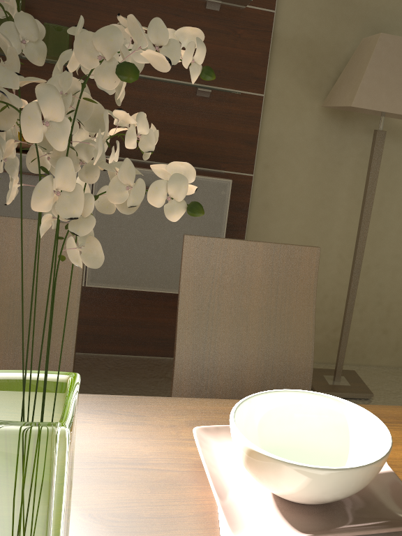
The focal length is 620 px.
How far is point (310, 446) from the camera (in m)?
0.84
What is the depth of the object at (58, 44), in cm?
275.3
